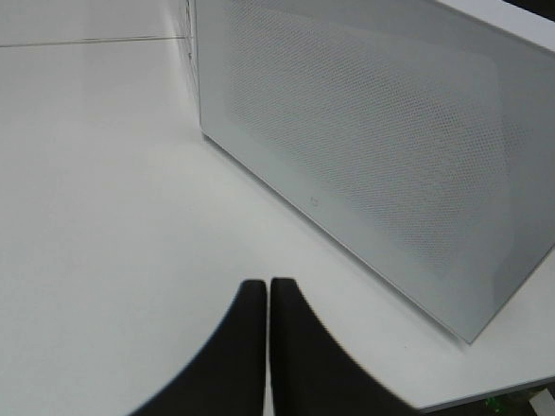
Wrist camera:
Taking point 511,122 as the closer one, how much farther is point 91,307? 13.3 cm more distance.
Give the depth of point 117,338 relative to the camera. Maybe 36.9 cm.
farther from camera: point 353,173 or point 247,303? Point 353,173 sits farther back.
